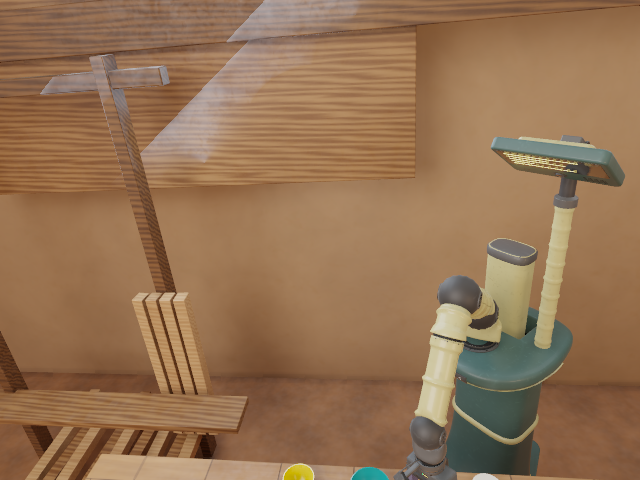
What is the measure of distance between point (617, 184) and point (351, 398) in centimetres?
197.9

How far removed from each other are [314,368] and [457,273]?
1.054 m

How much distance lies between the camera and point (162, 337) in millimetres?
1944

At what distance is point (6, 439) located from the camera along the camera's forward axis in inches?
101.61

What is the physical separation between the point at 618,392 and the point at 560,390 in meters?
0.301

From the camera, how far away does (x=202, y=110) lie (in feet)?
6.030

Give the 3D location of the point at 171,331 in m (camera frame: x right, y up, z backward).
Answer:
(-0.632, -0.389, -1.923)

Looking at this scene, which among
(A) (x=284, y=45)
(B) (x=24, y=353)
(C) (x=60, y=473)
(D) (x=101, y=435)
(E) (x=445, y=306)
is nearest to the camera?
(E) (x=445, y=306)

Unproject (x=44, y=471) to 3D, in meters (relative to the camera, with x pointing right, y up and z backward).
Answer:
(-1.329, -1.117, -2.181)

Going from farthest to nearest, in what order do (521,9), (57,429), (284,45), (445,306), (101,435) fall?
(57,429), (101,435), (284,45), (521,9), (445,306)

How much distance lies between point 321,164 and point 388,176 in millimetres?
282

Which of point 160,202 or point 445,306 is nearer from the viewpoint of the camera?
point 445,306

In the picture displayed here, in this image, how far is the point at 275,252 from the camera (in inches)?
96.08

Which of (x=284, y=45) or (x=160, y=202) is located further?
(x=160, y=202)

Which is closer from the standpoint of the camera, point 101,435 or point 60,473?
point 60,473

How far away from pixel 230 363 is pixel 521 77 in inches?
88.04

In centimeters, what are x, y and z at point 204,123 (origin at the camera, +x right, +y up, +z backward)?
(-47.5, 48.0, -186.1)

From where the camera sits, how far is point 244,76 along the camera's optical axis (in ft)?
5.767

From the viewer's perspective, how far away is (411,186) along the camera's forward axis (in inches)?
85.97

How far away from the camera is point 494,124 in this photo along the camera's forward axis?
201.0 cm

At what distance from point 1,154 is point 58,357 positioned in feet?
5.059

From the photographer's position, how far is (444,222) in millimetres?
2245

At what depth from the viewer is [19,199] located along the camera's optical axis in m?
2.490
